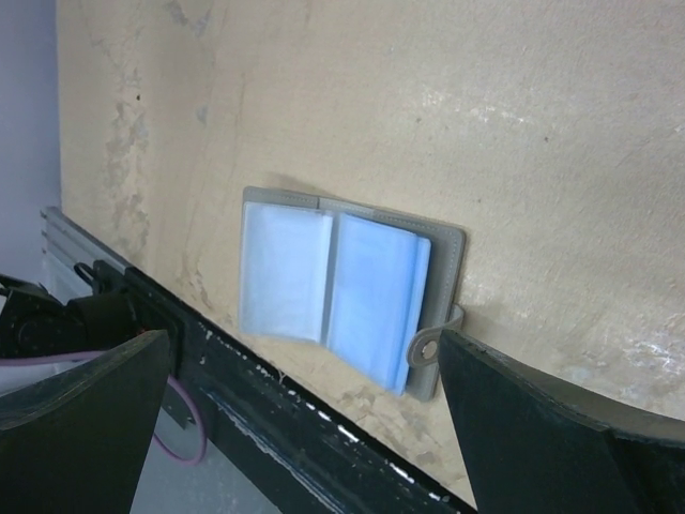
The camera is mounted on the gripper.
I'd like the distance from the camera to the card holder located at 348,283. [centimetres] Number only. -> 29.6
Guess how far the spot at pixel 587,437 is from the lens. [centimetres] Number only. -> 7.2
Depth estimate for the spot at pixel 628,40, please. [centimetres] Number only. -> 19.5
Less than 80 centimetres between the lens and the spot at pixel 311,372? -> Yes
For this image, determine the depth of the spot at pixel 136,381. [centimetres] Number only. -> 11.4
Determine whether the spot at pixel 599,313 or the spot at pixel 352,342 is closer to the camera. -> spot at pixel 599,313
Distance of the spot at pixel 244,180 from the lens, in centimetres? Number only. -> 36.2
